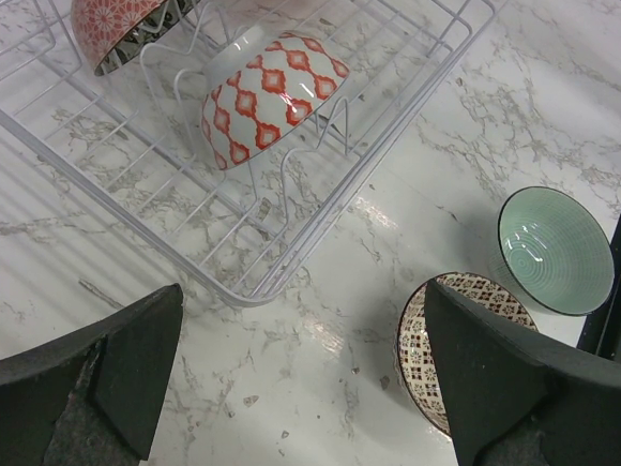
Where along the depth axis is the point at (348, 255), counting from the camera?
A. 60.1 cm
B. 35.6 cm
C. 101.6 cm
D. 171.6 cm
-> B. 35.6 cm
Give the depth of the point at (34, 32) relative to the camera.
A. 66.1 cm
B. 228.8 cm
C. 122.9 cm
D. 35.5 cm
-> D. 35.5 cm
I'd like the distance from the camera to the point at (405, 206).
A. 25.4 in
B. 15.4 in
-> B. 15.4 in
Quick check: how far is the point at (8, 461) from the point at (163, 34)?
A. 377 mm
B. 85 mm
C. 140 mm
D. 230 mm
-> A. 377 mm
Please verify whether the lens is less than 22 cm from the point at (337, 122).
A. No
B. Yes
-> A. No
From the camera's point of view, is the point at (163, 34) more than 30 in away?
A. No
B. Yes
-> A. No
